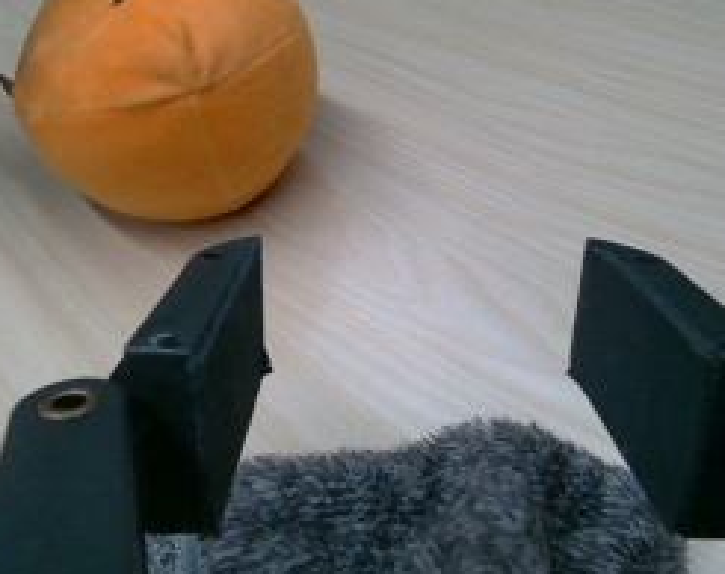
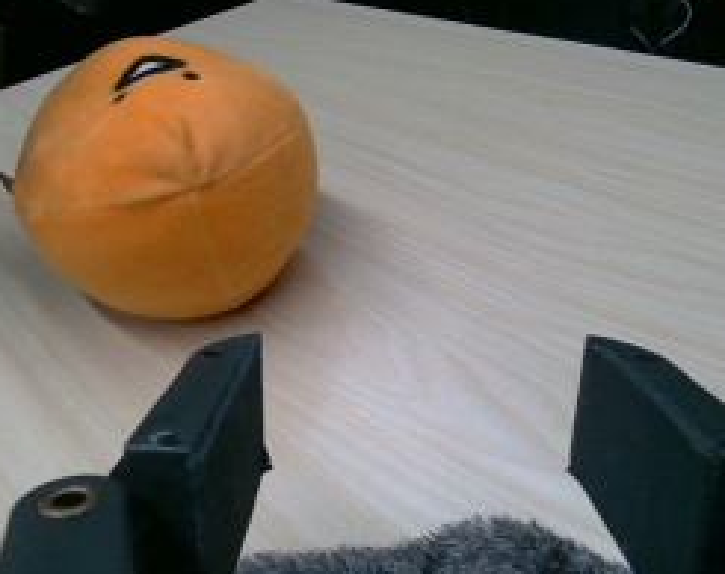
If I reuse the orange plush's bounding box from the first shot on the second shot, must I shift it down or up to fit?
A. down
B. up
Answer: A.
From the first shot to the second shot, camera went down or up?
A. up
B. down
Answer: A.
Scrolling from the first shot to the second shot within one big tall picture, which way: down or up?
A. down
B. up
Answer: B.
